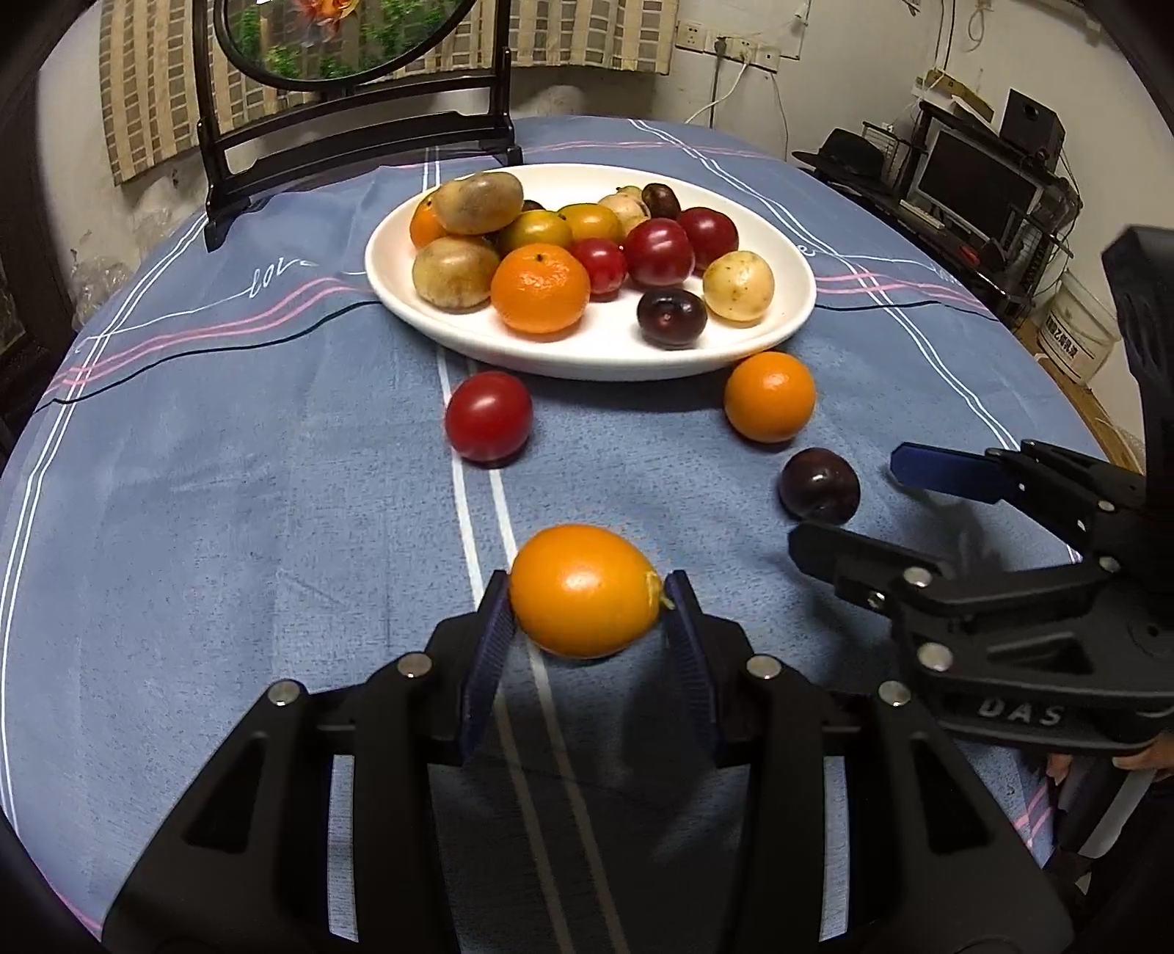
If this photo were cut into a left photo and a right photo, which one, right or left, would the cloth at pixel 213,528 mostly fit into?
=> left
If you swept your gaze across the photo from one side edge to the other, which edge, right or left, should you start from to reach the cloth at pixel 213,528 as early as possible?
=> left
